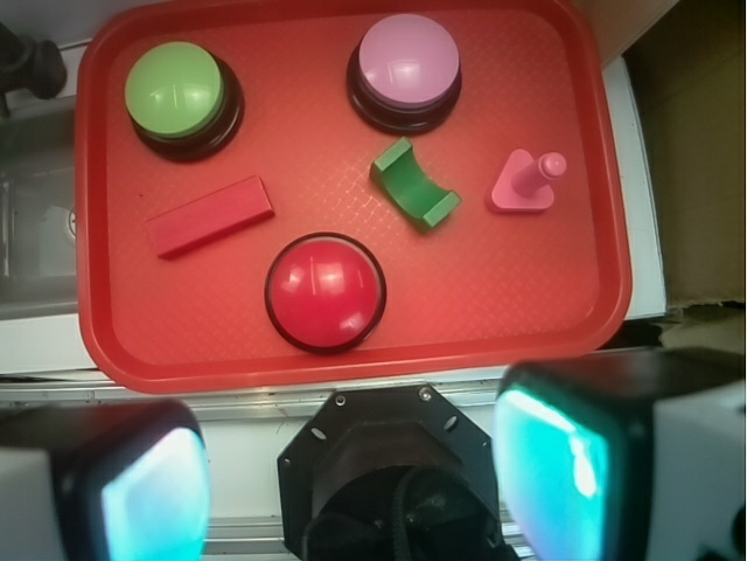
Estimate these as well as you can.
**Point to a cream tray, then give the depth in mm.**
no cream tray in this image

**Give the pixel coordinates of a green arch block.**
(414, 182)

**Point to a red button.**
(326, 290)

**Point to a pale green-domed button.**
(179, 94)

